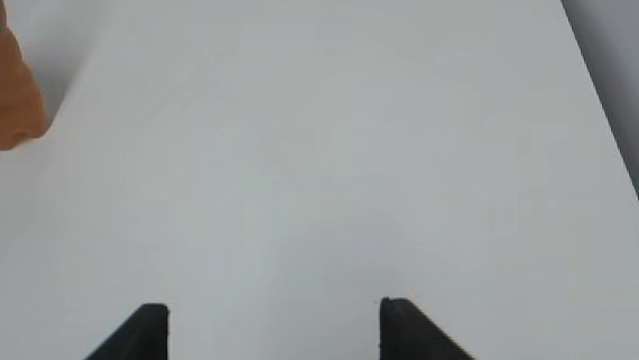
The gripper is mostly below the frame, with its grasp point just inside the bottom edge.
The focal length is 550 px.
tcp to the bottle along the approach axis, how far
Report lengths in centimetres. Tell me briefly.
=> 32.9 cm ahead.
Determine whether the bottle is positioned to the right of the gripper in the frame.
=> No.
